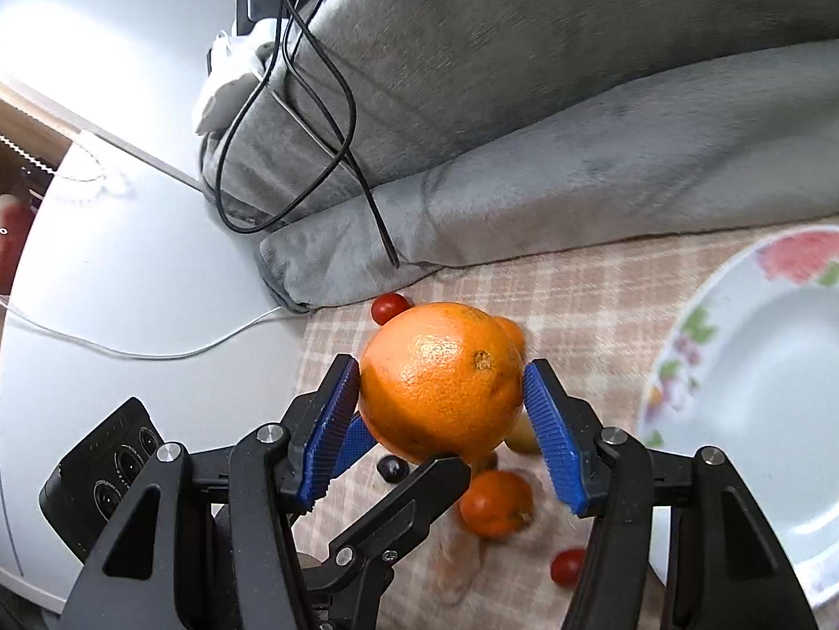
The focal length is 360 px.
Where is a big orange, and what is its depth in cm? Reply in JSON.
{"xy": [439, 369], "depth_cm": 10.8}
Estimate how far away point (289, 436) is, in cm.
7.3
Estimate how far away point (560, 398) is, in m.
0.09
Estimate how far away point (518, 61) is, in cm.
16.3
